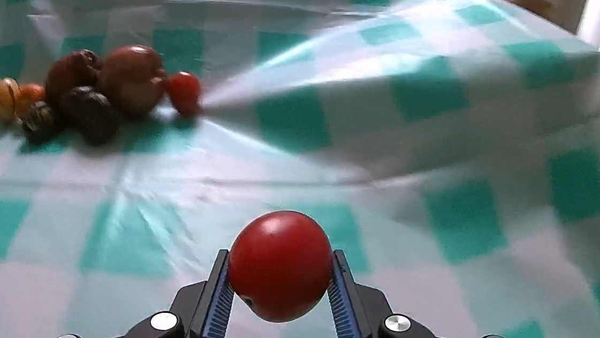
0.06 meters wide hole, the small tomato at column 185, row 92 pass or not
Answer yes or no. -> yes
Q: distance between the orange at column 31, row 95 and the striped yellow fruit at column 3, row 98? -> around 0.036 meters
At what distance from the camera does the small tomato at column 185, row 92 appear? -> around 0.281 meters
